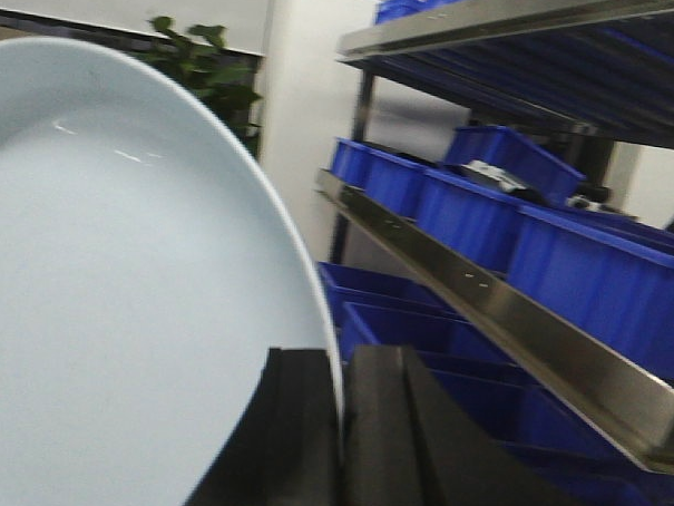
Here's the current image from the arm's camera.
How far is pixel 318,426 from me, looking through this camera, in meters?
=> Roughly 0.091 m from the viewpoint.
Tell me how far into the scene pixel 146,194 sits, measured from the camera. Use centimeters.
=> It's 15.4 cm away.
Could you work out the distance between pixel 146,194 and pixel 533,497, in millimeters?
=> The distance is about 124 mm.
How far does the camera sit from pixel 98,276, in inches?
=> It's 6.1 in away.
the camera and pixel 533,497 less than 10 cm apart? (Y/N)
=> Y
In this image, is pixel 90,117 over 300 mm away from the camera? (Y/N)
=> N
